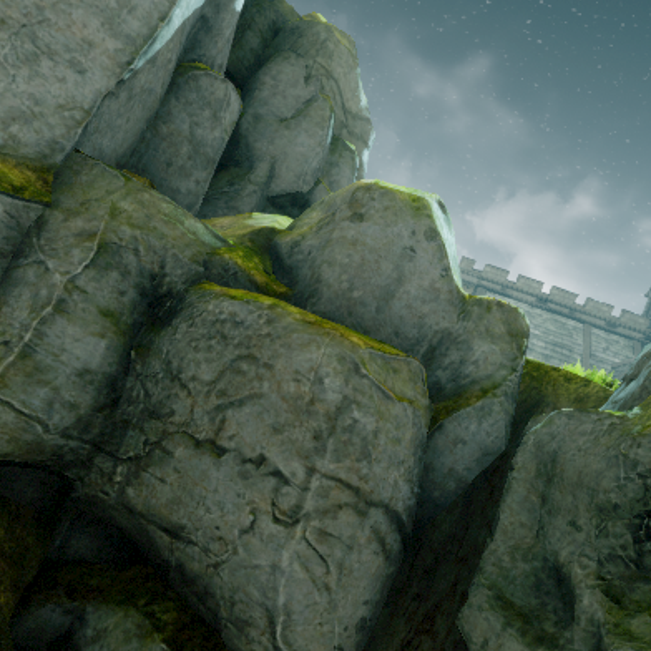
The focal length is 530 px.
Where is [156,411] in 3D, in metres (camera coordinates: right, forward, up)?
(-2.49, 7.57, -1.27)

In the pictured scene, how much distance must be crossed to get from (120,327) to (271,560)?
3.86 meters

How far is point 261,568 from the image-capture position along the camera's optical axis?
6.37 m

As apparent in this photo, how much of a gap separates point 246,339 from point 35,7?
6373 millimetres

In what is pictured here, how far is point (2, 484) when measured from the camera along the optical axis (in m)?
7.41

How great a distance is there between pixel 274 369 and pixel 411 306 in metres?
2.82

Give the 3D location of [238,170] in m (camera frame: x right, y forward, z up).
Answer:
(-2.41, 14.72, 4.13)

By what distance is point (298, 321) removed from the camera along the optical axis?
7.25 metres

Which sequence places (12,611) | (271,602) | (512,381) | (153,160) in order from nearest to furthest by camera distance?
(271,602) < (12,611) < (512,381) < (153,160)

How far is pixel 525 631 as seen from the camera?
5837 millimetres

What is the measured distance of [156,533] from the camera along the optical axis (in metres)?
7.11

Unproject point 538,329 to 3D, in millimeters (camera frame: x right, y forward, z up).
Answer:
(17756, 46048, -570)

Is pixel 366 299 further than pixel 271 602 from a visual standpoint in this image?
Yes

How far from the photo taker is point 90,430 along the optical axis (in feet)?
23.6

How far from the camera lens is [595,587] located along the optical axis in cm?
546

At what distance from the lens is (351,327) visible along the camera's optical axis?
8.27 metres

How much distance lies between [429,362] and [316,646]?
4526 mm

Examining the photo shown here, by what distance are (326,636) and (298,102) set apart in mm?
13555

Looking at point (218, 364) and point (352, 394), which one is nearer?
point (352, 394)

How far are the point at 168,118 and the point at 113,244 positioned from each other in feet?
17.8

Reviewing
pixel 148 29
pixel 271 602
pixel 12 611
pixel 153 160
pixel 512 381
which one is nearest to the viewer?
pixel 271 602

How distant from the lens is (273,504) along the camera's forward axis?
21.3 ft
